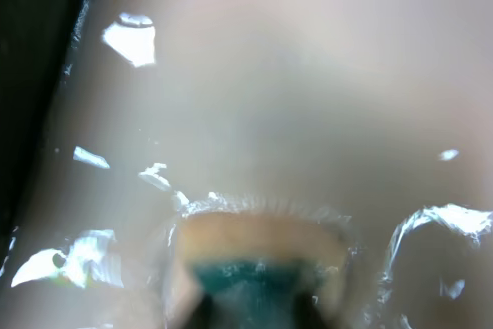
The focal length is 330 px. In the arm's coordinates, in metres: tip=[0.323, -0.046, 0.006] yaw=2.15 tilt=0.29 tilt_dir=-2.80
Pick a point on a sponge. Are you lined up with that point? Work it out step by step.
Sponge: pixel (256, 275)
Going straight down, the gripper lands at: (254, 295)
Offset right in the image ≈ 0.001 m
Offset up in the image ≈ 0.005 m
Image right, in the arm's axes = (cos(yaw), sin(yaw)) = (cos(2.15), sin(2.15)) = (-0.547, 0.837)
Image up, in the arm's axes = (-sin(yaw), cos(yaw)) = (-0.837, -0.547)
Move = offset right · image right + offset up · image up = 0.001 · (-0.547, 0.837) + 0.005 · (-0.837, -0.547) = (-0.005, -0.002) m
Goal = tip + move = (0.323, -0.046) + (-0.005, -0.002) = (0.318, -0.048) m
Length of the move = √((-0.005)² + (-0.002)²) = 0.005 m
Lined up (within 0.02 m)? 0.005 < 0.02, so yes
